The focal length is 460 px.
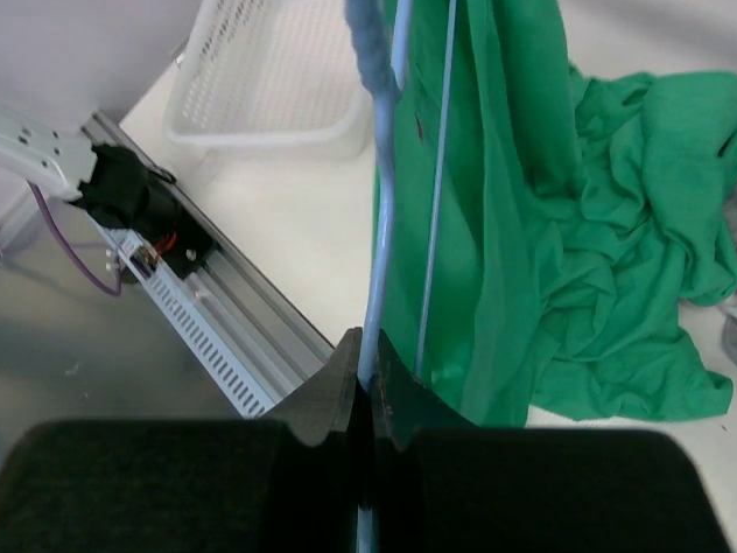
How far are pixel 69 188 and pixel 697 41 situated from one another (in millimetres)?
685

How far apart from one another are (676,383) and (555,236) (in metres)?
0.154

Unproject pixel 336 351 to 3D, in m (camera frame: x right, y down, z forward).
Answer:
(-0.008, 0.019, 0.117)

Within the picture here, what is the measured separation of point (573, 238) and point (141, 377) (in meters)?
0.533

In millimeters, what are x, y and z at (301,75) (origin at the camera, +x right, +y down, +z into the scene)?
(-95, -284, 644)

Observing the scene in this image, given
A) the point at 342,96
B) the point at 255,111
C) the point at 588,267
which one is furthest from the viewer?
the point at 255,111

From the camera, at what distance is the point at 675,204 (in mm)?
348

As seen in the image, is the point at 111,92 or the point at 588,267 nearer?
the point at 588,267

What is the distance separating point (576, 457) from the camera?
1.25 inches

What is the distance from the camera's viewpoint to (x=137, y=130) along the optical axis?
74.1 cm

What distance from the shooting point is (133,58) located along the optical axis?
772 millimetres

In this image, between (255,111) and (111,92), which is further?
(111,92)

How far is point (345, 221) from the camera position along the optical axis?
553 millimetres

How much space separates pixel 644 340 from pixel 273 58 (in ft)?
1.985

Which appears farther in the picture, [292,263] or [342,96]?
[342,96]

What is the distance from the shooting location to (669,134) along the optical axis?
0.369m

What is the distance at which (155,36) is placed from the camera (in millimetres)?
775

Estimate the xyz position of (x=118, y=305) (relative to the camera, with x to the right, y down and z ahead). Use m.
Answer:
(-0.351, 0.040, 0.634)

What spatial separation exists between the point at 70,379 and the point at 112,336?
0.280 ft

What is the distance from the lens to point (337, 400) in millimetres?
86

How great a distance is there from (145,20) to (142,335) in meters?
0.525

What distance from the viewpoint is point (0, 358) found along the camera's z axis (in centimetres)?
68.0

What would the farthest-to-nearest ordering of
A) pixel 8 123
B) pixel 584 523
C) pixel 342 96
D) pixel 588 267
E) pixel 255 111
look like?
pixel 255 111, pixel 342 96, pixel 8 123, pixel 588 267, pixel 584 523
